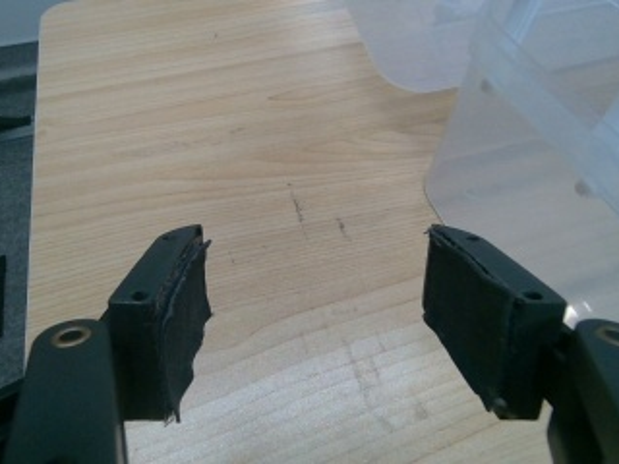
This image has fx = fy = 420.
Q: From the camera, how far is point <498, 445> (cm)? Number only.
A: 18.2
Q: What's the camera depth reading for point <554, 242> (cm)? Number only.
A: 17.7
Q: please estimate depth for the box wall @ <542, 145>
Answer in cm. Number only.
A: 16.7
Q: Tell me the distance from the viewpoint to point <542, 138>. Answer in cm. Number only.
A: 16.5
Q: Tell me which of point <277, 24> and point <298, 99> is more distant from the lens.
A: point <277, 24>
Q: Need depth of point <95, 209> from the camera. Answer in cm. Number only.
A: 23.6
